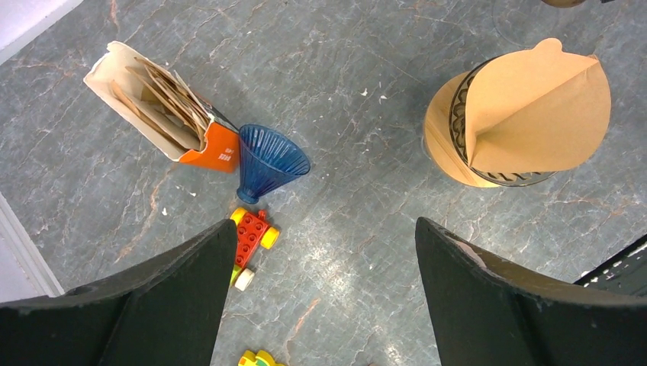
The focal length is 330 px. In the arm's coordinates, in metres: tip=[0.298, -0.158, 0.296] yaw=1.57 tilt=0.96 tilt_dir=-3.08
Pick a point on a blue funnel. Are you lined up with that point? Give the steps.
Blue funnel: pixel (265, 178)
Going straight down, the gripper lands at: (346, 213)
Offset right in the image ≈ -0.089 m
Offset up in the image ≈ 0.041 m
Image right, in the arm's axes = (cos(yaw), sin(yaw)) = (cos(1.57), sin(1.57)) = (0.001, 1.000)
Image up, in the arm's axes = (-sin(yaw), cos(yaw)) = (-1.000, 0.001)
Move = offset right × image right + offset up × image up = -0.089 × (0.001, 1.000) + 0.041 × (-1.000, 0.001) = (-0.041, -0.089) m
Target = tip + move = (0.298, -0.158) + (-0.041, -0.089) = (0.257, -0.247) m
Length of the move = √((-0.041)² + (-0.089)²) = 0.098 m
Lined up (within 0.02 m)? 0.098 ≥ 0.02, so no
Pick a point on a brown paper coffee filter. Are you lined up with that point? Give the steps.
Brown paper coffee filter: pixel (538, 106)
Going straight down, the gripper lands at: (346, 213)
Offset right in the image ≈ 0.173 m
Offset up in the image ≈ 0.094 m
Image right, in the arm's axes = (cos(yaw), sin(yaw)) = (cos(1.57), sin(1.57)) = (0.001, 1.000)
Image up, in the arm's axes = (-sin(yaw), cos(yaw)) = (-1.000, 0.001)
Move = offset right × image right + offset up × image up = 0.173 × (0.001, 1.000) + 0.094 × (-1.000, 0.001) = (-0.094, 0.173) m
Target = tip + move = (0.298, -0.158) + (-0.094, 0.173) = (0.204, 0.015) m
Length of the move = √((-0.094)² + 0.173²) = 0.197 m
Lined up (within 0.02 m)? 0.197 ≥ 0.02, so no
